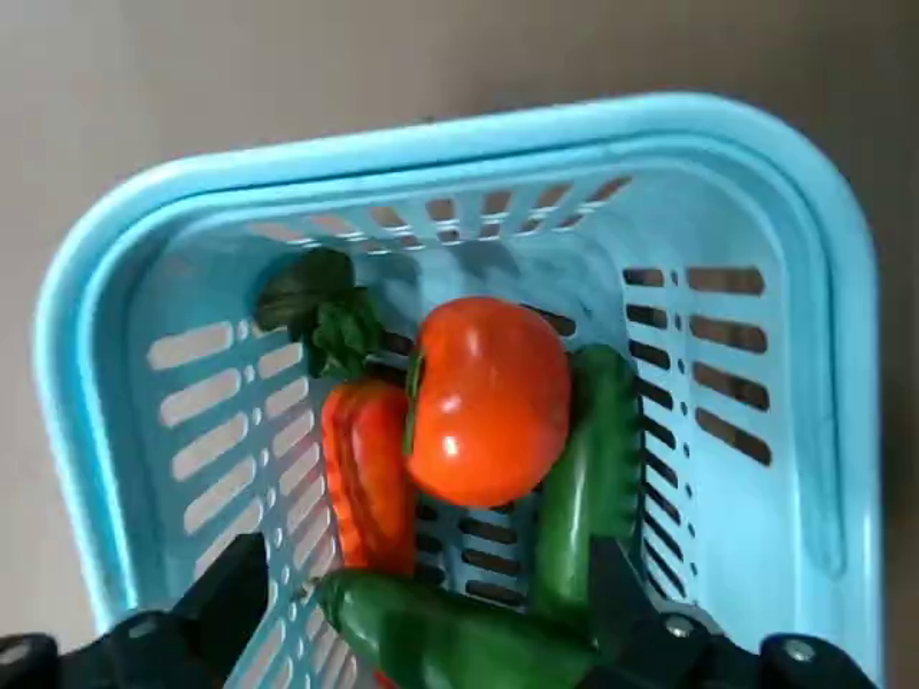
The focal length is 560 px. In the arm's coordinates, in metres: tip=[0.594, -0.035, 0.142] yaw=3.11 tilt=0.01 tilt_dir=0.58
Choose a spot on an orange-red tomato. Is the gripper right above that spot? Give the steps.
Orange-red tomato: pixel (493, 395)
Where the gripper would land: (440, 470)
Offset right in the picture ~ 0.020 m
Offset up in the picture ~ 0.030 m
Picture right, in the arm's axes = (cos(yaw), sin(yaw)) = (cos(3.11), sin(3.11)) = (-1.000, 0.032)
Picture up, in the arm's axes = (-sin(yaw), cos(yaw)) = (-0.032, -1.000)
Move = offset right * picture right + offset up * picture up = 0.020 * (-1.000, 0.032) + 0.030 * (-0.032, -1.000) = (-0.021, -0.029) m
New position = tip + move = (0.594, -0.035) + (-0.021, -0.029) = (0.573, -0.064) m
Distance to move = sqrt((-0.021)**2 + (-0.029)**2) = 0.036 m
Lined up (within 0.02 m)? 0.036 >= 0.02, so no
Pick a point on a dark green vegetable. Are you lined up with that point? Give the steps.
Dark green vegetable: pixel (313, 300)
Where the gripper would land: (440, 470)
Offset right in the picture ~ -0.055 m
Offset up in the picture ~ 0.064 m
Picture right, in the arm's axes = (cos(yaw), sin(yaw)) = (cos(3.11), sin(3.11)) = (-1.000, 0.032)
Picture up, in the arm's axes = (-sin(yaw), cos(yaw)) = (-0.032, -1.000)
Move = offset right * picture right + offset up * picture up = -0.055 * (-1.000, 0.032) + 0.064 * (-0.032, -1.000) = (0.053, -0.066) m
New position = tip + move = (0.594, -0.035) + (0.053, -0.066) = (0.647, -0.101) m
Distance to move = sqrt(0.053**2 + (-0.066)**2) = 0.085 m
Lined up (within 0.02 m)? 0.085 >= 0.02, so no
